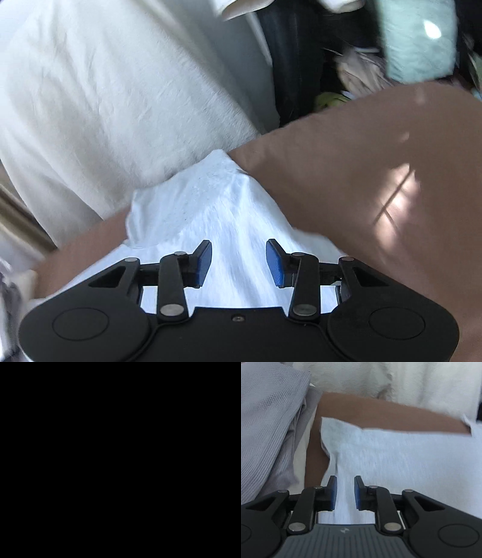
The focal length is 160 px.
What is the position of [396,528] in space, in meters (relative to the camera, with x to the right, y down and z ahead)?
(0.016, 0.029, 0.065)

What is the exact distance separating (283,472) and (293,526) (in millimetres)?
127

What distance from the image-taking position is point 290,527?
61 millimetres

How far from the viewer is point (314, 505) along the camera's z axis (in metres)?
0.084

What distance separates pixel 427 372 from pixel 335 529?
24.31 inches

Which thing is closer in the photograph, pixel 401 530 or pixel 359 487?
pixel 401 530

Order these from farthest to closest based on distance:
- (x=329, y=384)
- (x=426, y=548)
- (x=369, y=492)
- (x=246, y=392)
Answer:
(x=329, y=384), (x=246, y=392), (x=369, y=492), (x=426, y=548)

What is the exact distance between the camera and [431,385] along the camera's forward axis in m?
0.541

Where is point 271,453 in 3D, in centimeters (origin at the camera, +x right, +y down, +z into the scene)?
(-10.2, -0.7, 16.5)

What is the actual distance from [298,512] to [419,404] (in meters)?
0.621

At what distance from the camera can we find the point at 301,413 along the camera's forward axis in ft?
0.771

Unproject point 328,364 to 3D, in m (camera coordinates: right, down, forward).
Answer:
(-0.114, -0.346, 0.505)

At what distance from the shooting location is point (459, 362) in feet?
1.558

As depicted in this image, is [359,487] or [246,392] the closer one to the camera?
[359,487]

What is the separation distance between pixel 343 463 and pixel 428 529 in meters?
0.221

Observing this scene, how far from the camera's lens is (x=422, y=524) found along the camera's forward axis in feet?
0.216

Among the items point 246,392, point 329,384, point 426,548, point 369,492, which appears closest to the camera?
point 426,548

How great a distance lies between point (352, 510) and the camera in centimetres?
22.4

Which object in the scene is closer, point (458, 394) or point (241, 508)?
point (241, 508)

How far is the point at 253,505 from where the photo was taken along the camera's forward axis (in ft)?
0.236

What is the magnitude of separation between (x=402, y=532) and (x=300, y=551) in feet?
0.137

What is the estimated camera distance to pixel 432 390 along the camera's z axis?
0.551 meters

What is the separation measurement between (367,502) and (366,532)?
0.137 ft
